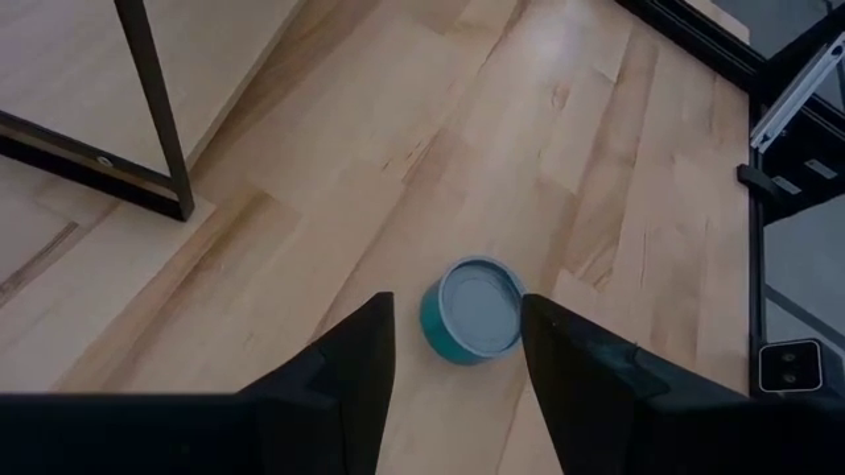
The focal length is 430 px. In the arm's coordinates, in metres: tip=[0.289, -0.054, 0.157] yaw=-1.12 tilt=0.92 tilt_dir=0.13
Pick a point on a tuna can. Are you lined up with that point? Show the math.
Tuna can: pixel (473, 310)
Where the gripper would land if lowered straight down: (335, 408)
Gap right in the picture: about 0.078 m
Gap up in the picture: about 0.059 m
Picture right, in the arm's axes = (cos(yaw), sin(yaw)) = (cos(-1.12), sin(-1.12)) = (0.436, -0.900)
Picture up, in the arm's axes = (-sin(yaw), cos(yaw)) = (0.900, 0.436)
Move = gap right * picture right + gap up * picture up = 0.078 * (0.436, -0.900) + 0.059 * (0.900, 0.436) = (0.087, -0.044) m
Target = tip + move = (0.289, -0.054) + (0.087, -0.044) = (0.376, -0.098) m
Length of the move = sqrt(0.087^2 + (-0.044)^2) = 0.097 m
Lined up (within 0.02 m)? 0.097 >= 0.02, so no
